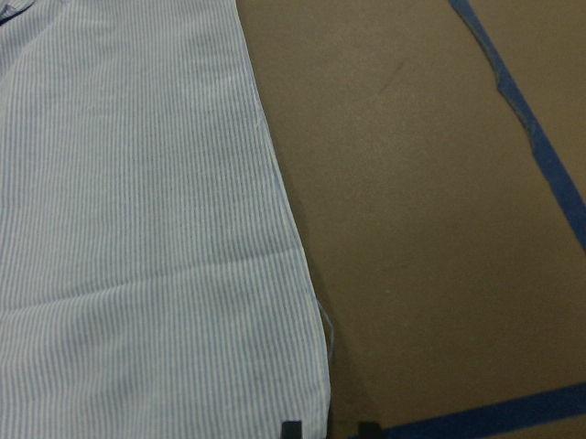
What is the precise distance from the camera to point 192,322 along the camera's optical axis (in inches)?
7.52

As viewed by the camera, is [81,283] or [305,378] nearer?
[305,378]

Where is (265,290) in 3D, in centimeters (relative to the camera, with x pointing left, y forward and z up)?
(1.3, 19.2, -3.3)

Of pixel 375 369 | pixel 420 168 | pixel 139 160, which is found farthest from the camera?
pixel 139 160

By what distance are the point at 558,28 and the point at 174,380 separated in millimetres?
261

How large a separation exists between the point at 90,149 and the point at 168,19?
104 millimetres

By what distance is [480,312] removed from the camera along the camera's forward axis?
0.572 feet

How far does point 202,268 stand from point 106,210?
0.066 metres

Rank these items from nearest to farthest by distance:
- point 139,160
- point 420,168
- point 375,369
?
point 375,369 → point 420,168 → point 139,160

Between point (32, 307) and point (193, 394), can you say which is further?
point (32, 307)

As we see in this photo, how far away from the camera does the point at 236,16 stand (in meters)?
0.268

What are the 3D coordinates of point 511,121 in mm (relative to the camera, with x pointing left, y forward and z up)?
(-106, 207, 48)

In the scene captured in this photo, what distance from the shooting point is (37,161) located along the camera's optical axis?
247 millimetres

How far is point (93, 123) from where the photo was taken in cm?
25.0

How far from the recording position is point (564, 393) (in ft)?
0.517

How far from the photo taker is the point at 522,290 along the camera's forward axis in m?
0.175

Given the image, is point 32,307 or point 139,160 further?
point 139,160

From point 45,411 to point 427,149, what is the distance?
0.213 meters

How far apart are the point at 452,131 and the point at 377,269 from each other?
0.266 ft

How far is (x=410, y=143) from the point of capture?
0.212 meters

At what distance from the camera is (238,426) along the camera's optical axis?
6.69 inches

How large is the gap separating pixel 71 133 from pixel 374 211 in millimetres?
184

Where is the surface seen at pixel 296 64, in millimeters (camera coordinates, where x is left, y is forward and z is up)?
(-1, 246, 89)
